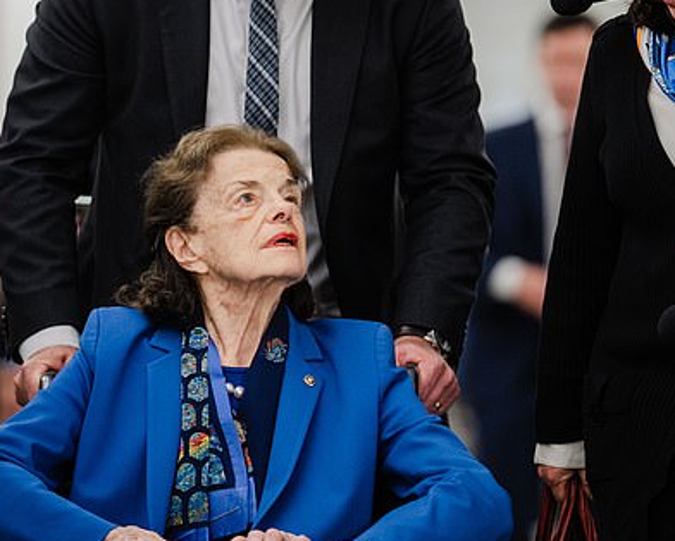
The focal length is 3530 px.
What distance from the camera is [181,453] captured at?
5.36m

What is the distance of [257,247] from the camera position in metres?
5.57

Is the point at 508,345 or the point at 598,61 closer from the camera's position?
the point at 598,61

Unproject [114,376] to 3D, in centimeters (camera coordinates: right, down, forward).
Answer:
(-35, 16, 547)

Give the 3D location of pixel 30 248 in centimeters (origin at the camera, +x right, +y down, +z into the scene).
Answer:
(-52, -4, 594)

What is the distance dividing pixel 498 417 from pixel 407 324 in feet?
13.9

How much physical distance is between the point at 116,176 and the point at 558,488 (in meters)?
1.05

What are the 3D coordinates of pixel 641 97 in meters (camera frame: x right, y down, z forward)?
(0.46, -0.26, 5.39)

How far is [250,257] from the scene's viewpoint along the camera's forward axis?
5565mm

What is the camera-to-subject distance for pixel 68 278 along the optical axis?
5938 millimetres

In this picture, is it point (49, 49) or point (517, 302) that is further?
point (517, 302)

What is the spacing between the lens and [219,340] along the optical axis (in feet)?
18.4

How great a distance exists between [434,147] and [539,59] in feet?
16.4

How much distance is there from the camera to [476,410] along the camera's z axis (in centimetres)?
1014

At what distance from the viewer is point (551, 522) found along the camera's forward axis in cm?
566

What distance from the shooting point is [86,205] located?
6.55 metres

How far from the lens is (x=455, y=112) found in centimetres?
616

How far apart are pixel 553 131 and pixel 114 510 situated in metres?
4.99

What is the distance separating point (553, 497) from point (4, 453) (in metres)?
0.93

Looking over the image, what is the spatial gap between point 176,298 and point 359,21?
717 millimetres

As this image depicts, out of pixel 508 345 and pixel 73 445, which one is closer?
pixel 73 445
